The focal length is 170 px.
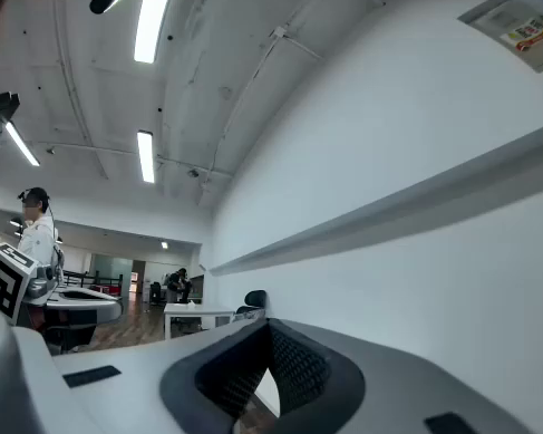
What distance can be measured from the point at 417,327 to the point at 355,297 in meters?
0.36

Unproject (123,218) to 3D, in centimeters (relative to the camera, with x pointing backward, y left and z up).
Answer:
(-324.7, 351.3, 5.7)

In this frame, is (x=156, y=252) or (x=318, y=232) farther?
(x=156, y=252)

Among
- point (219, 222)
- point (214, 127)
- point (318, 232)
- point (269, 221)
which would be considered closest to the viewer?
point (318, 232)

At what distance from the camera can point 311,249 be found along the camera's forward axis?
1207 millimetres

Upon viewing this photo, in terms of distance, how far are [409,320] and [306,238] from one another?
33.05 inches

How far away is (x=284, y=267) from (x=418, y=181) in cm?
117.5

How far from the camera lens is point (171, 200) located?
3.98 meters

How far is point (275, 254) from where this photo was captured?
1.61 meters

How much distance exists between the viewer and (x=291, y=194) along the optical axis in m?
1.31

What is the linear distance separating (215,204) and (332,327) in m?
3.94

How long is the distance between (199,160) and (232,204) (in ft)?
3.82

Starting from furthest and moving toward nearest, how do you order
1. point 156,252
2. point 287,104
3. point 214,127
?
point 156,252
point 214,127
point 287,104

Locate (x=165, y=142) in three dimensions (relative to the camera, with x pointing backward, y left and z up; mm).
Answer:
(-2542, 1806, 1324)

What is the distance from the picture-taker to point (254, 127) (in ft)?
7.33

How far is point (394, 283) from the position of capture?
65.4cm

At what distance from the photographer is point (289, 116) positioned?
1657mm

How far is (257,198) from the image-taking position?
6.251 ft

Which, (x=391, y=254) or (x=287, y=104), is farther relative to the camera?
(x=287, y=104)

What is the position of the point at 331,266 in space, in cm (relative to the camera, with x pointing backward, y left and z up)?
(-101.0, -38.6, -30.9)

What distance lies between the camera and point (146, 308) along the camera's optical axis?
173.07 inches

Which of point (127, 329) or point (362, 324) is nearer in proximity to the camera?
point (362, 324)

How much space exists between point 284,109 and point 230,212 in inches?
69.90
